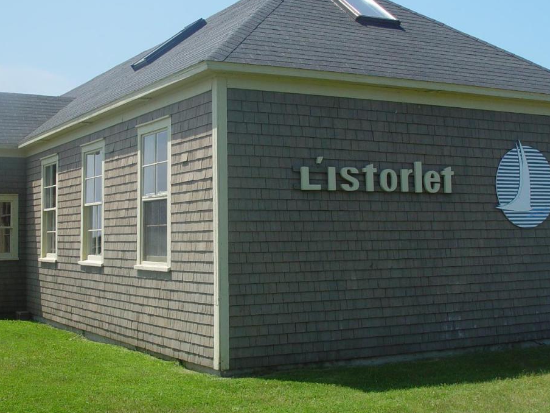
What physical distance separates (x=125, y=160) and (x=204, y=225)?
9.75 feet

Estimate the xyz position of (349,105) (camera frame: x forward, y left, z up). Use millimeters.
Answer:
(10002, -997, 1347)

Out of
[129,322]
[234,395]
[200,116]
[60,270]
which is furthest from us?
[60,270]

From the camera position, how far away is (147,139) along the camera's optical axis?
1113 cm

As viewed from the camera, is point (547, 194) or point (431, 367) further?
point (547, 194)

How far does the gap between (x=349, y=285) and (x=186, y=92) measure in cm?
333

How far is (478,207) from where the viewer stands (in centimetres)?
1101

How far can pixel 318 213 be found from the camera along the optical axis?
31.8 ft

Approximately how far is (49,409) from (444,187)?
610 cm

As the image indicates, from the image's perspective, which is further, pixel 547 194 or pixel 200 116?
pixel 547 194

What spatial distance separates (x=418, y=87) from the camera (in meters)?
10.3

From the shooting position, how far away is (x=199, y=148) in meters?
9.52

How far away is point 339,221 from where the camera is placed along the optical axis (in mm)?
9813

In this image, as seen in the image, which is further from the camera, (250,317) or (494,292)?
(494,292)

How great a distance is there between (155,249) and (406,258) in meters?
3.56

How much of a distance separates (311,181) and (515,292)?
12.5ft

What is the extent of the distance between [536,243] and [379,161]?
10.2ft

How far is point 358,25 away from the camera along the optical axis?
11.5 m

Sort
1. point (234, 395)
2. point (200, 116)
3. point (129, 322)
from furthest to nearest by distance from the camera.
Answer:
point (129, 322) → point (200, 116) → point (234, 395)

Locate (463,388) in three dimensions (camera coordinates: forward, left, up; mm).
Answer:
(8472, -2107, -2031)

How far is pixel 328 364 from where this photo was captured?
9.56m

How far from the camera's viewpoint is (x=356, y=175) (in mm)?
9982

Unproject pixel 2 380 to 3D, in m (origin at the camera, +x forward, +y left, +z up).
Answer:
(8.87, 3.21, -2.04)
